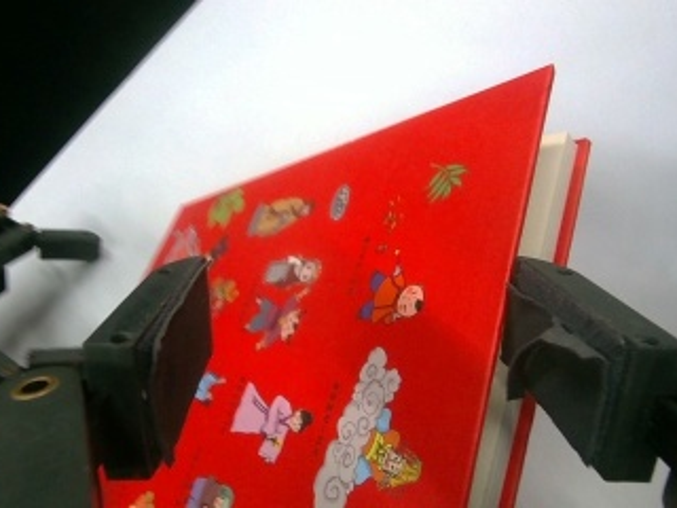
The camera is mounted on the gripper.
How far away from the viewer does the surface at column 121, row 369 sit? In cm, please. Number only.
Answer: 6.4
Is the surface at column 392, row 263 less than 38 cm from the camera? Yes or no?
Answer: yes
How far is the surface at column 121, row 369 located from the surface at column 464, row 360? In cm, please. Number only.
Answer: 7.0
Tell me the distance between the camera and the surface at column 295, row 250. In cm, please. Number only.
Answer: 20.0
how far between the surface at column 295, row 250 and the surface at column 661, row 441
In cm, please. Number only.
Answer: 14.9
Between the surface at column 661, row 441 and the surface at column 464, row 360, which is nearer the lens?
Answer: surface at column 661, row 441
Please tell me the depth of the surface at column 223, row 240 as seen from the camera. In cm, please. Number only.
Answer: 24.5
